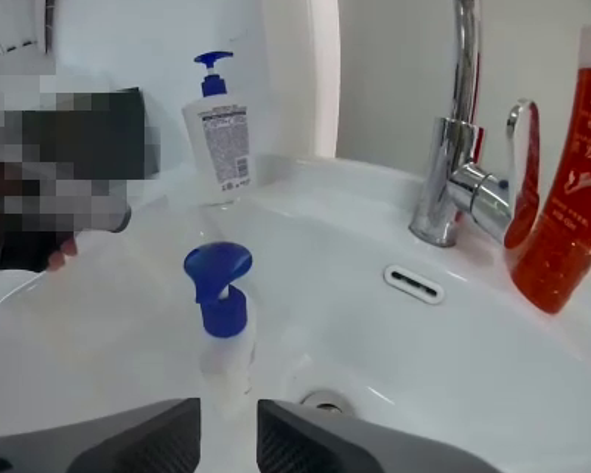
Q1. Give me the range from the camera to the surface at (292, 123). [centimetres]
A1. 42.1 cm

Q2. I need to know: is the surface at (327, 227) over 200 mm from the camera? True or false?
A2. true

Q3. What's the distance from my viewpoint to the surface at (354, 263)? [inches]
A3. 9.1 in

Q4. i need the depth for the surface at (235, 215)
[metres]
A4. 0.312 m

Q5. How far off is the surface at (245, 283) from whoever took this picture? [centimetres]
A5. 32.3 cm

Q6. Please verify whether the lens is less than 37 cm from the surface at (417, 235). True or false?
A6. true

